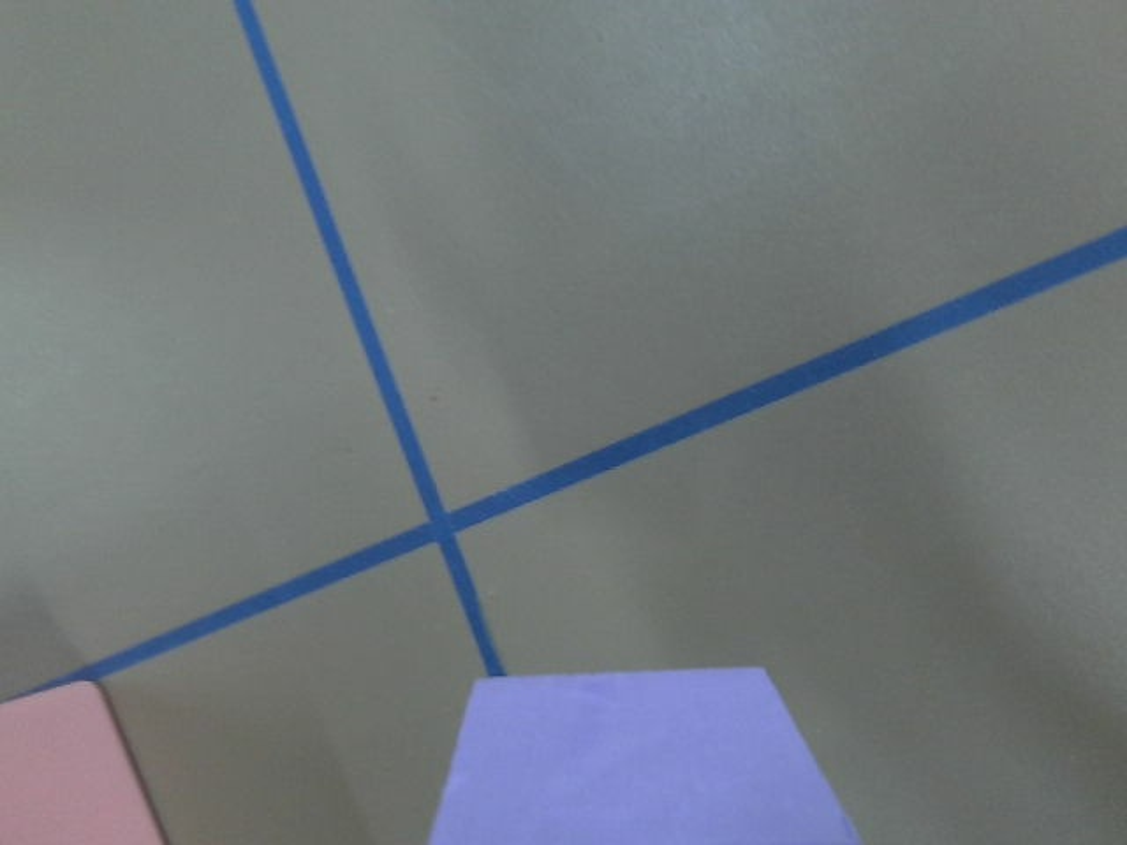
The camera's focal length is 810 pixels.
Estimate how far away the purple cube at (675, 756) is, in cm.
11.4
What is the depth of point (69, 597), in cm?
46.5
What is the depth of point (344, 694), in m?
0.41
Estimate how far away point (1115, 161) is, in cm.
28.8
